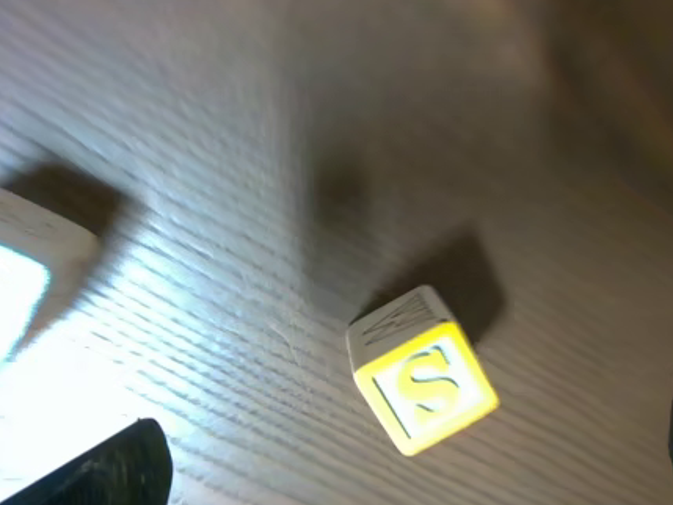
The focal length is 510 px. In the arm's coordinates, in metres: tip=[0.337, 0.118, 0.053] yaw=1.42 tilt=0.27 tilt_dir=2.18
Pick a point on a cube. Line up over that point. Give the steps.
Cube: pixel (422, 383)
Spot straight below the gripper: (381, 373)
Gap right in the image ≈ 0.011 m
Gap up in the image ≈ -0.003 m
Image right, in the arm's axes = (cos(yaw), sin(yaw)) = (cos(1.42), sin(1.42)) = (0.150, 0.989)
Image up, in the arm's axes = (-sin(yaw), cos(yaw)) = (-0.989, 0.150)
Move = gap right * image right + gap up * image up = 0.011 * (0.150, 0.989) + (-0.003) * (-0.989, 0.150) = (0.005, 0.010) m
Target = tip + move = (0.337, 0.118) + (0.005, 0.010) = (0.342, 0.128) m
Length of the move = sqrt(0.005^2 + 0.010^2) = 0.011 m
Lined up before the move (within 0.02 m)? 0.011 < 0.02, so yes
